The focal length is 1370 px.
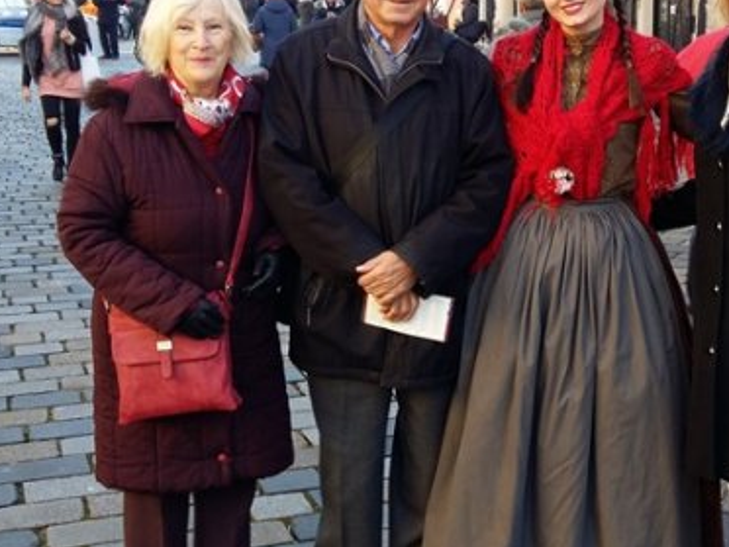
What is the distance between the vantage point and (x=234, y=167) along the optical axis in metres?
3.49

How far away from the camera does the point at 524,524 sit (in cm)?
348

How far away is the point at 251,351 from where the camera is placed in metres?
3.56

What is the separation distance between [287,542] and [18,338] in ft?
10.0

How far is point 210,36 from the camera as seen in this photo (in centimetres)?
340

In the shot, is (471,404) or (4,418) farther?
(4,418)

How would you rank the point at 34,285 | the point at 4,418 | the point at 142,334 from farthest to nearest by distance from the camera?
the point at 34,285 > the point at 4,418 > the point at 142,334

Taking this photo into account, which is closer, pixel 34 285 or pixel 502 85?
pixel 502 85

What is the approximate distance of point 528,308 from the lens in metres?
3.42

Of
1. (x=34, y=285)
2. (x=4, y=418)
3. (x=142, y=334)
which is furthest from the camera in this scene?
(x=34, y=285)

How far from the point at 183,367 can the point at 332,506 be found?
0.65 meters

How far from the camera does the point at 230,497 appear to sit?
3672mm

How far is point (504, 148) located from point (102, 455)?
4.18 feet

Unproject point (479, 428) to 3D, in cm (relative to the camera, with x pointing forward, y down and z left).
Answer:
(348, 39, -29)

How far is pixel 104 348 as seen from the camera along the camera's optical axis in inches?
139

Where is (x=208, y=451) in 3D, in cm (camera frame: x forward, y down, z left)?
(352, 45, 39)

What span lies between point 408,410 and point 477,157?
0.71 metres

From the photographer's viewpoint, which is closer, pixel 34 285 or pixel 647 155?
pixel 647 155

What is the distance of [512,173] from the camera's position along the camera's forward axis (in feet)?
11.4

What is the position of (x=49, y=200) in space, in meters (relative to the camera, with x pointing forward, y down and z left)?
(11.43, -0.58, 2.52)

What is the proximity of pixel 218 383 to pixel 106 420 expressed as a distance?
0.32 m

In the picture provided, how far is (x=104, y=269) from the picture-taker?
11.0 ft

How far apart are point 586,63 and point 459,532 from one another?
1247 mm
